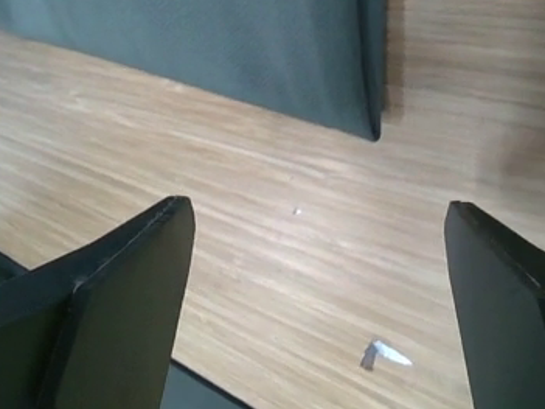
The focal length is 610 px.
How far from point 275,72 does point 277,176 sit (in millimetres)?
49

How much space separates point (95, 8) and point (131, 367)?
131 millimetres

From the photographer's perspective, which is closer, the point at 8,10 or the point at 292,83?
the point at 292,83

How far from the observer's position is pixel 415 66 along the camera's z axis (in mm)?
148

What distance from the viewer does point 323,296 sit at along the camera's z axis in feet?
0.758

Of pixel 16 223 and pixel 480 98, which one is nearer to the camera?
pixel 480 98

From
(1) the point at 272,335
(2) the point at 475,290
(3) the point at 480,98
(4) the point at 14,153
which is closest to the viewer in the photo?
(2) the point at 475,290

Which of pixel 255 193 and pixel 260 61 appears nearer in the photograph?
pixel 260 61

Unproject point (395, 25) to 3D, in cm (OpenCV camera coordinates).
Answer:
(3.0, -4.4, 14.5)

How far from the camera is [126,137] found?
0.267m

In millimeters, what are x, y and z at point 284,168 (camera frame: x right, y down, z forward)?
(4, -12, 206)

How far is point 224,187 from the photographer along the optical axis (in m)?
0.236

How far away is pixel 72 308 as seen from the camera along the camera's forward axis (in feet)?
0.281

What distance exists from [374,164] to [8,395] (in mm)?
125

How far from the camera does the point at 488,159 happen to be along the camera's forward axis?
0.149m

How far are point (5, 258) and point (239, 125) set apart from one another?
35.5 centimetres

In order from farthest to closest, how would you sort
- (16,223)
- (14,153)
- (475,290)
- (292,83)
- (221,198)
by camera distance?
(16,223) > (14,153) > (221,198) > (292,83) > (475,290)

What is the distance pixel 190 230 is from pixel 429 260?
7.5 cm

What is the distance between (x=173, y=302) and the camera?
0.134m

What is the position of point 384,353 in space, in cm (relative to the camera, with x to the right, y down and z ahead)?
(4.1, 5.4, 22.6)

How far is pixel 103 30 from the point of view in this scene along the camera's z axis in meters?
0.202

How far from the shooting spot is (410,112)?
0.515 feet

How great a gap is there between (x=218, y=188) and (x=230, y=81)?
0.214 ft
